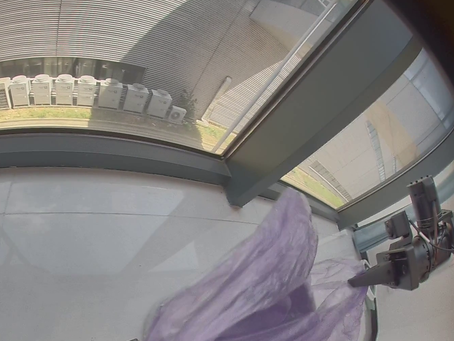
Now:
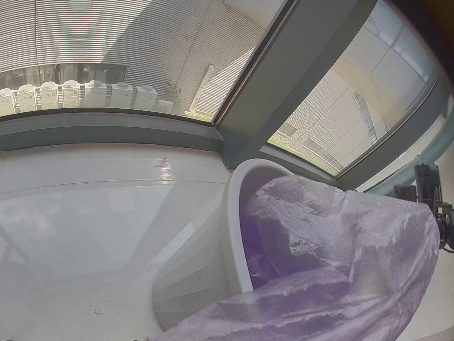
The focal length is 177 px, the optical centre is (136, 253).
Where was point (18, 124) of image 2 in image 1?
[28, 140]
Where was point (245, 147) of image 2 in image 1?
[252, 187]
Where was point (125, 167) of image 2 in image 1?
[133, 197]
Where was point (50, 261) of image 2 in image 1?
[55, 288]
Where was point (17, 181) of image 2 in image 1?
[26, 201]
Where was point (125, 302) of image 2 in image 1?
[120, 331]
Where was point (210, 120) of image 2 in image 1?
[220, 152]
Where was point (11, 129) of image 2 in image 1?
[23, 144]
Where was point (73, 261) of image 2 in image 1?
[75, 289]
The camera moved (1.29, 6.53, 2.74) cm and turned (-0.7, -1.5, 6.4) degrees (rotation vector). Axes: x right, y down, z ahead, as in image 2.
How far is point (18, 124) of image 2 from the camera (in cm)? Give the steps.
In image 1: (28, 140)
Lens distortion: too large to triangulate
Depth ≈ 32.4 cm
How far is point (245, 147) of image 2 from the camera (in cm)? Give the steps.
In image 1: (252, 187)
Lens distortion: too large to triangulate
Depth ≈ 40.1 cm
